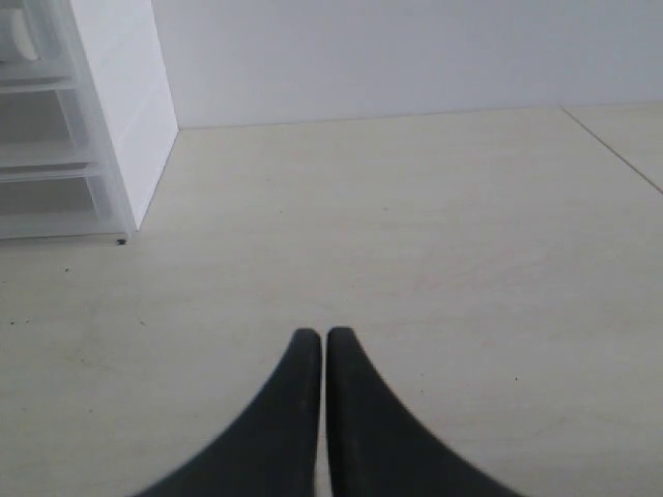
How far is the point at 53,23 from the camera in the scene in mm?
365

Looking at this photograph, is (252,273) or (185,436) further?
(252,273)

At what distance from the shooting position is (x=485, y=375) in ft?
1.08

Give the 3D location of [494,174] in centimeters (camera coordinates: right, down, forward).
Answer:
(17.5, -5.6, 54.7)

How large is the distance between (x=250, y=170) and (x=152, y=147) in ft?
0.34

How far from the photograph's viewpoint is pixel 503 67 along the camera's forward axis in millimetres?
651

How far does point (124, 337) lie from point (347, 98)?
0.42m

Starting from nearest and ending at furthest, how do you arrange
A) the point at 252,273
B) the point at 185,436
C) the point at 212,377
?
the point at 185,436, the point at 212,377, the point at 252,273

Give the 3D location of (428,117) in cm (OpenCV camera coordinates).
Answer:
(13.0, -14.5, 67.9)

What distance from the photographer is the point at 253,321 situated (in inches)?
14.80

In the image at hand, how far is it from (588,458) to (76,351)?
0.33 metres

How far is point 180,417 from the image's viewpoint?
310 millimetres

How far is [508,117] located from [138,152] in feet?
1.50

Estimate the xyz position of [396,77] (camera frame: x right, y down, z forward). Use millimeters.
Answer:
(84, -190, 648)

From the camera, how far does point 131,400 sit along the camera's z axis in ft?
1.06

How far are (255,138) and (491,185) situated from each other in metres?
0.29

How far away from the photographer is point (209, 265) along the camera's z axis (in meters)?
0.43

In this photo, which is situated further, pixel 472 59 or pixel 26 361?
pixel 472 59

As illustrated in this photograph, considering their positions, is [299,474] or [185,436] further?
[185,436]

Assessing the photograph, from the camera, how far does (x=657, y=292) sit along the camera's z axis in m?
0.39

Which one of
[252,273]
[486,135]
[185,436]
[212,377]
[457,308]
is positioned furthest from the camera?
[486,135]

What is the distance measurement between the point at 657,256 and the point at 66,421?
45.1cm

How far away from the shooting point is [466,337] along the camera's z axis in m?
0.36
